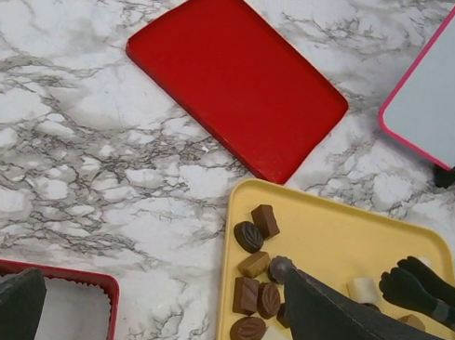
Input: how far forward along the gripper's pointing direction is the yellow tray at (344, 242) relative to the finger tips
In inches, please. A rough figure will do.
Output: Estimated 8 inches.
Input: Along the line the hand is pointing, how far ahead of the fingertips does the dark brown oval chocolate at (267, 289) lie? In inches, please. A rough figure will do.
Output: 5 inches ahead.
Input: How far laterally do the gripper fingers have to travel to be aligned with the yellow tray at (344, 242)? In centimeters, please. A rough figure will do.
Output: 20 centimeters right.
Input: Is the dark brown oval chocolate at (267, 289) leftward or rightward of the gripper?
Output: The dark brown oval chocolate at (267, 289)? right.
